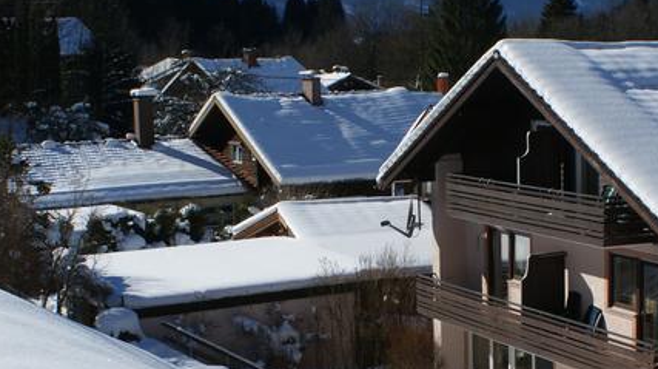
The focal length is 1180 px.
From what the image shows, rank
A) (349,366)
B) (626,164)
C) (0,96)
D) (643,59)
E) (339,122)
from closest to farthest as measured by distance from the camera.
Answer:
(626,164), (643,59), (349,366), (339,122), (0,96)

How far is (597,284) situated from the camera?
65.0 ft

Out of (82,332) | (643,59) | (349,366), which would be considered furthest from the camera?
(349,366)

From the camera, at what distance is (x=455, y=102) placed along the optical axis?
21.2 meters

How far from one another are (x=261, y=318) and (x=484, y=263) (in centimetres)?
557

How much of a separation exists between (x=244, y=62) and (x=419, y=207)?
134 ft

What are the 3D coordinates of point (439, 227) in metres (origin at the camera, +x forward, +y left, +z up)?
(23.88, -2.25, -0.87)

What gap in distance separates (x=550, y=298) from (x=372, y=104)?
1034 inches

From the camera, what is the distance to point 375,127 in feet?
146

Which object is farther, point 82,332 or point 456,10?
point 456,10

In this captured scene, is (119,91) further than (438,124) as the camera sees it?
Yes

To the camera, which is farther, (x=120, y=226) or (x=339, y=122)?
(x=339, y=122)

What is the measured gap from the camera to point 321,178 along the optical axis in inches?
1585

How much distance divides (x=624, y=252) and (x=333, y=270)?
8.55 metres

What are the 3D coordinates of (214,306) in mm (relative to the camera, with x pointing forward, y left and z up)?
(25347, 2396, -2593)

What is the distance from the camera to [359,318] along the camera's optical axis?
83.1ft

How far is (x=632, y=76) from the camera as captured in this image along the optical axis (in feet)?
63.1

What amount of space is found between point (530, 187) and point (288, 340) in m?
7.57

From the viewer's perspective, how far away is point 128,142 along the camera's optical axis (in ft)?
151

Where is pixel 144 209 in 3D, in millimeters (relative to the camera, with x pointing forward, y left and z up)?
(40387, 6095, -860)

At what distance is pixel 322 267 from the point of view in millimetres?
25971

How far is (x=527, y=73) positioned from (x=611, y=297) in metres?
4.03

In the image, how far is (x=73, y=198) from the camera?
37794 mm
